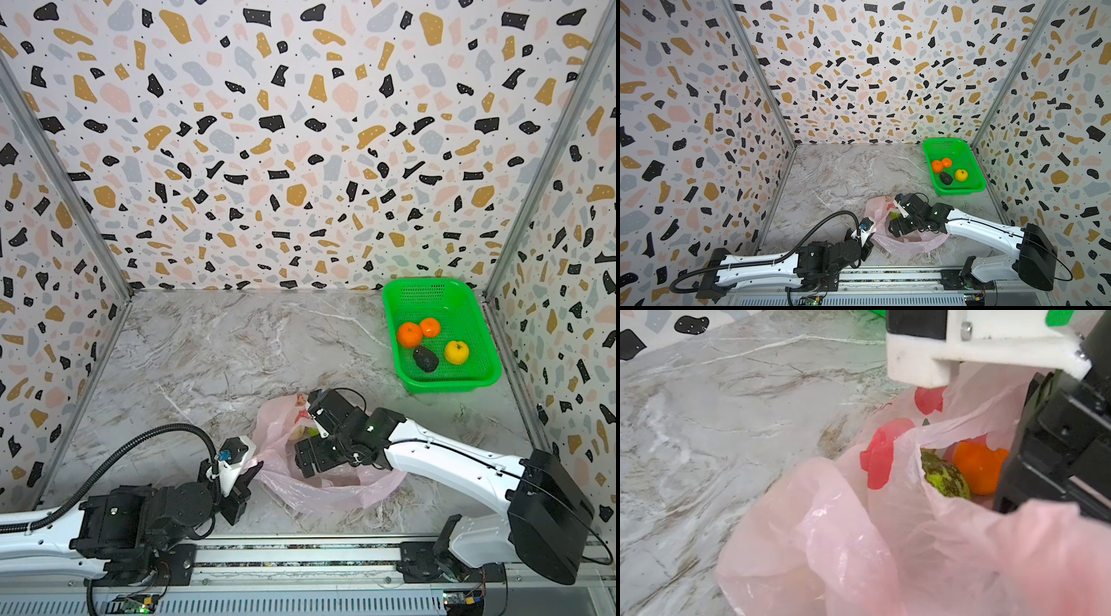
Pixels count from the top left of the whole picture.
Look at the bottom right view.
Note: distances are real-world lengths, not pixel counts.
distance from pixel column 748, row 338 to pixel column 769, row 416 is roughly 18.1 centimetres
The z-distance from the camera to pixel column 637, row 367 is 57.1 centimetres.
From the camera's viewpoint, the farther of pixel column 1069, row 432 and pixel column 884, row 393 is pixel column 884, row 393.
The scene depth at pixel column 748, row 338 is 59.3 centimetres.
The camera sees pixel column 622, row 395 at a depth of 53.1 centimetres.
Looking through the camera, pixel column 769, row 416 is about 46.5 centimetres away.
